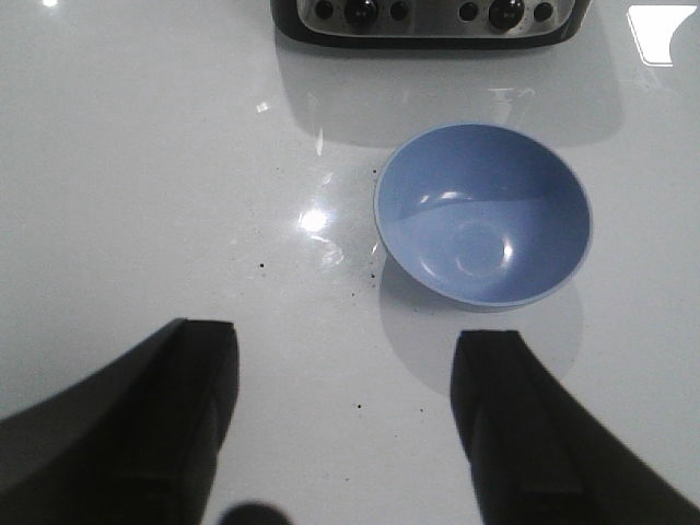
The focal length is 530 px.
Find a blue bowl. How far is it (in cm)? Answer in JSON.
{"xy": [482, 213], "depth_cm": 39.4}
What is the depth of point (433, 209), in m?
0.395
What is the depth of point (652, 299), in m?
0.367
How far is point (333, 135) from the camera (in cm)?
43.4
